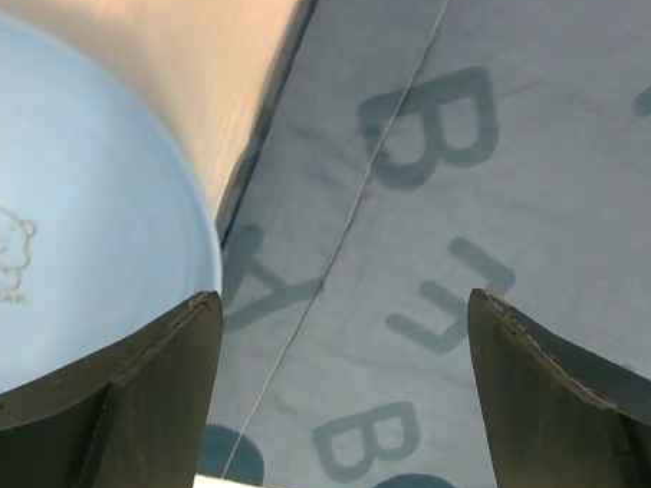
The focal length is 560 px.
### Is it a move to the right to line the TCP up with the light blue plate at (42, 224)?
no

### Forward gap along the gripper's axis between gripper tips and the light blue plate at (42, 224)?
70 mm

